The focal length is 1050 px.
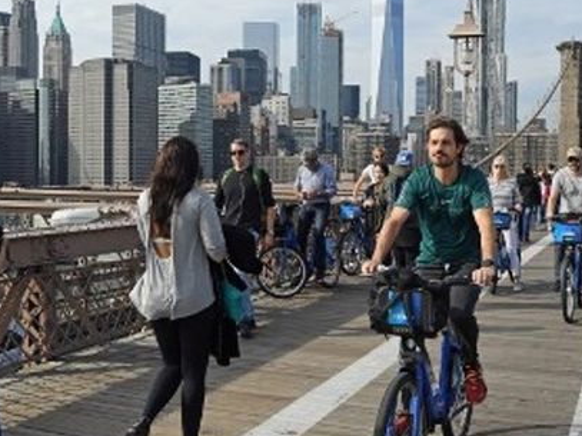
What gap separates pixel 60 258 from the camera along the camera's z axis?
770 cm

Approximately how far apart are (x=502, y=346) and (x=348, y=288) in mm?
3774

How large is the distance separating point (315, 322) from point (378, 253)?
4.65 meters

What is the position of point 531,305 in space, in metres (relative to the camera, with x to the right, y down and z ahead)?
(2.57, 0.93, 11.20)

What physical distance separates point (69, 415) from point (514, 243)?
736 centimetres

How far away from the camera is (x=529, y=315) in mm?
10504

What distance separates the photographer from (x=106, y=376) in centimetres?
738

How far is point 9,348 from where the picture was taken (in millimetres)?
7681

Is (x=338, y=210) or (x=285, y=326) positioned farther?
(x=338, y=210)

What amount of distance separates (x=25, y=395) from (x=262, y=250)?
408 cm

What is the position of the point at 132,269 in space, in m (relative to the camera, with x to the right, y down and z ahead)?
(-1.41, 0.46, 9.29)

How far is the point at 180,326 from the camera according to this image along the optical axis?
16.8 ft

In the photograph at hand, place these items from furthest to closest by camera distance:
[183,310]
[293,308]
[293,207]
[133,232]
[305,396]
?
[293,207] > [293,308] > [133,232] > [305,396] > [183,310]

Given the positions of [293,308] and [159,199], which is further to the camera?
[293,308]

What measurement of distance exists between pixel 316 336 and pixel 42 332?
2475 mm

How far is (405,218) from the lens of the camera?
547 centimetres

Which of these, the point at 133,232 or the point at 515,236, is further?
the point at 515,236

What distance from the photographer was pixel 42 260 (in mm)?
7521

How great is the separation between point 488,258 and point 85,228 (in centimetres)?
394

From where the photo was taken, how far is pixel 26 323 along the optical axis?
7.72 m

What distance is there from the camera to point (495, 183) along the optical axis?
13.3 metres

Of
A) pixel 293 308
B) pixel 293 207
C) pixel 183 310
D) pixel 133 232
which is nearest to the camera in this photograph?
pixel 183 310

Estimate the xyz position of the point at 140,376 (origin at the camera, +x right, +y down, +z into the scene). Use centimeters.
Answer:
(-107, 113, 739)
